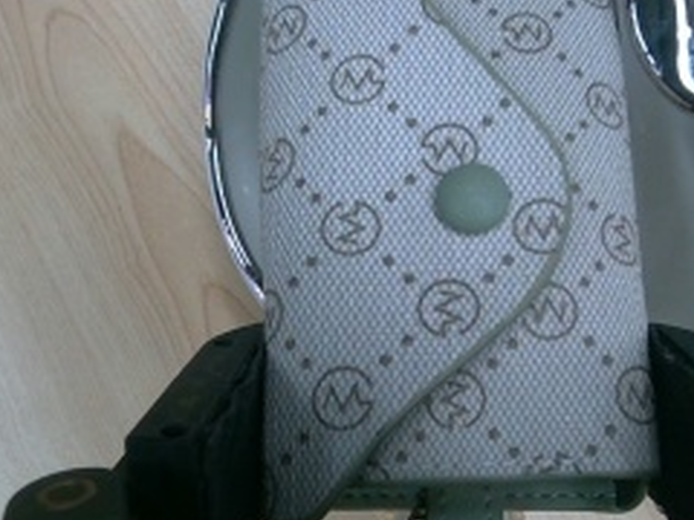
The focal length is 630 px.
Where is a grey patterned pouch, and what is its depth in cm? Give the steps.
Position in the image: (461, 405)
Endpoints: (263, 272), (636, 265)
Span in pixels = √((636 - 263)² + (272 - 265)²) = 373 px
Real span ≈ 5.2 cm
Depth = focal length · real span / span in pixels = 630 · 5.2 / 373 = 8.8 cm
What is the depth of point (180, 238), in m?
0.210
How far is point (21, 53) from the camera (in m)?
0.200
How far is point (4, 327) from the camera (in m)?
0.204
